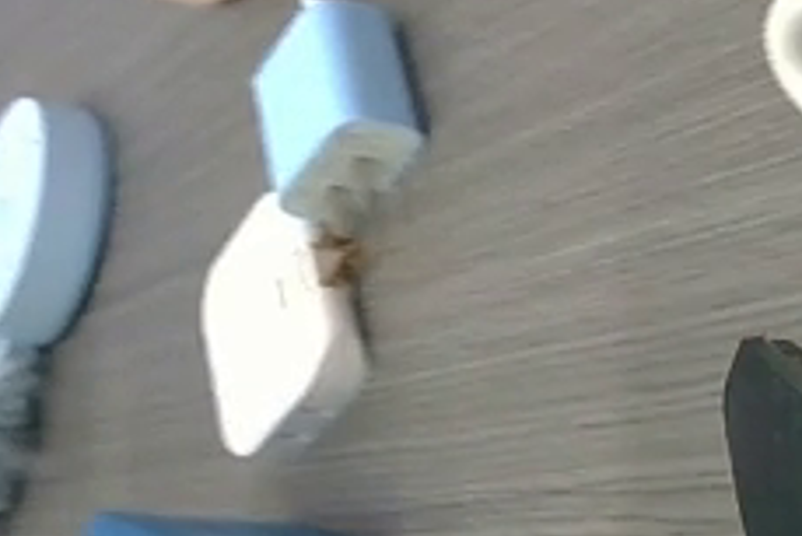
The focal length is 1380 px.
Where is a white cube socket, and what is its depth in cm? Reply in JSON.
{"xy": [288, 362], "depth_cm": 35.9}
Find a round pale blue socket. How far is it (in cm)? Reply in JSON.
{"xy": [40, 197], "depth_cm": 52.6}
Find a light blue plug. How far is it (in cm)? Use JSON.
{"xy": [334, 99], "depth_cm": 33.9}
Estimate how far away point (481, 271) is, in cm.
31.9
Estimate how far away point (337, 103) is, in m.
0.34
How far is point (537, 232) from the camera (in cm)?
30.2
